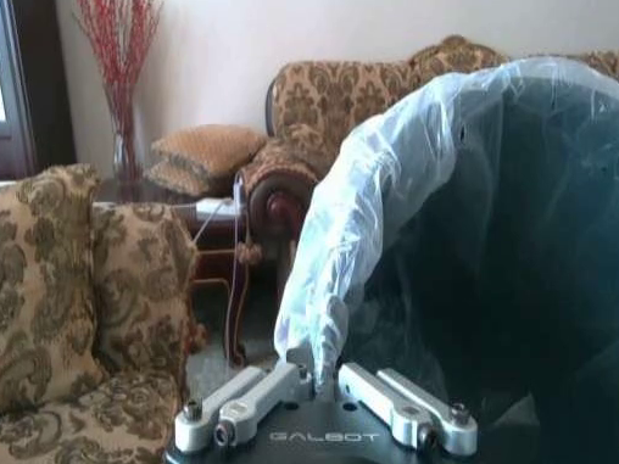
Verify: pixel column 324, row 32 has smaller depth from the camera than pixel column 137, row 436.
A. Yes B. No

B. No

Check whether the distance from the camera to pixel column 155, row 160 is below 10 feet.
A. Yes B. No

A. Yes

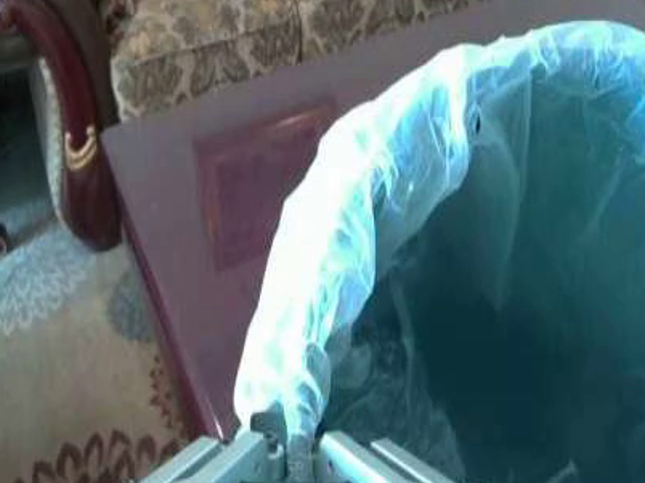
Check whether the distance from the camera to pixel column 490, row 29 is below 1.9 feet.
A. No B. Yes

A. No

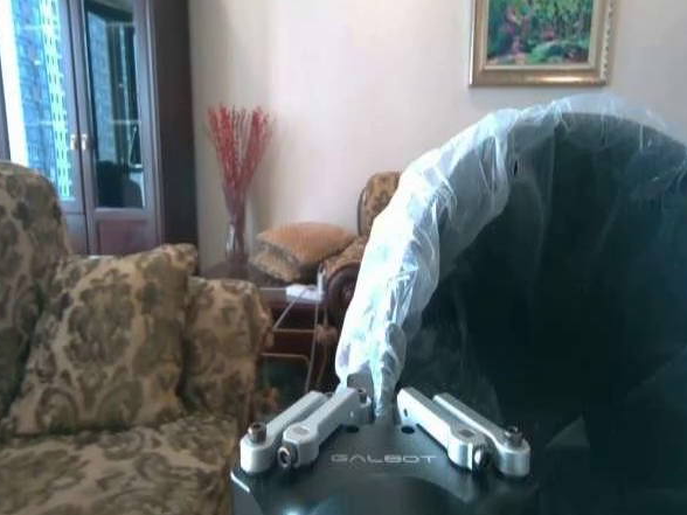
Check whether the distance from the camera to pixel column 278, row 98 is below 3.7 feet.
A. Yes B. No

B. No

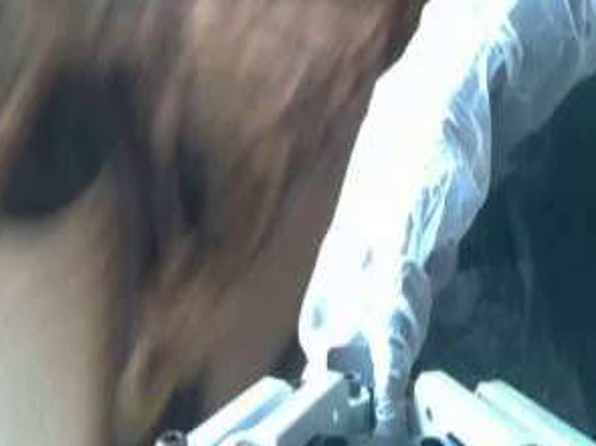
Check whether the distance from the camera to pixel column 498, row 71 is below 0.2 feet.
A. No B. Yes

A. No

